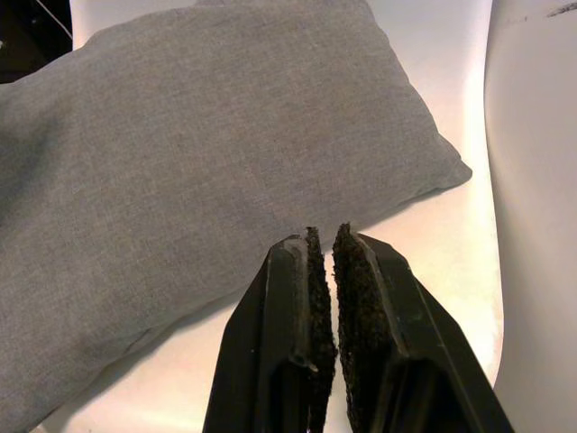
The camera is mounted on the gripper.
In this picture, how far from the camera is the point at (x=550, y=57), in cm?
Answer: Approximately 25.9 cm.
Depth to the point at (x=69, y=106), please. In cm, please.
Answer: Approximately 22.7 cm.
Tell me the distance between the camera and the point at (x=57, y=140). In cm, please.
Answer: Approximately 22.1 cm.
